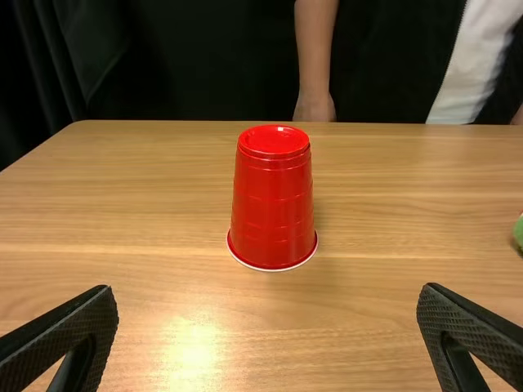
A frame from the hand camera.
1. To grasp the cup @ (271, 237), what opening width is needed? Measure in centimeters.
7.1 centimeters.
